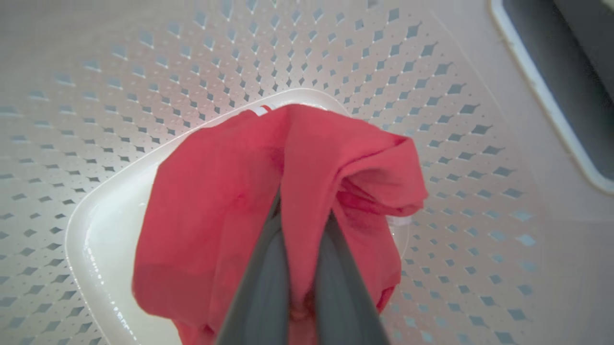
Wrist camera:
depth reading for the point at (183, 201) (centimetres)	14
range to the point at (154, 17) (centimetres)	9
the point at (170, 76) depth (from camera) (centimetres)	13
